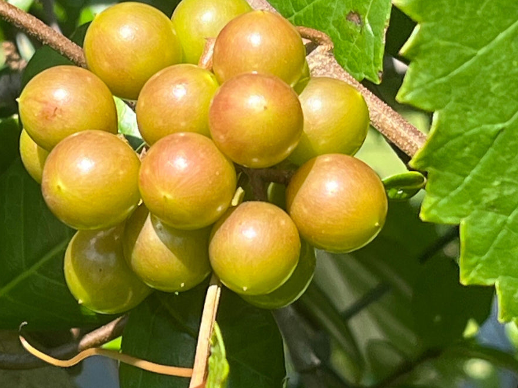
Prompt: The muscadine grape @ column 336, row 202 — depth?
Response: The muscadine grape @ column 336, row 202 sits about 283 millimetres away.

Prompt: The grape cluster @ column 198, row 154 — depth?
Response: The grape cluster @ column 198, row 154 sits about 281 millimetres away.

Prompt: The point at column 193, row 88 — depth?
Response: The point at column 193, row 88 sits about 289 millimetres away.

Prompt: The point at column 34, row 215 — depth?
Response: The point at column 34, row 215 sits about 365 millimetres away.

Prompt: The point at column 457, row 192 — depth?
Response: The point at column 457, row 192 sits about 296 millimetres away.

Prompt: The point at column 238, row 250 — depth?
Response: The point at column 238, row 250 sits about 281 millimetres away.

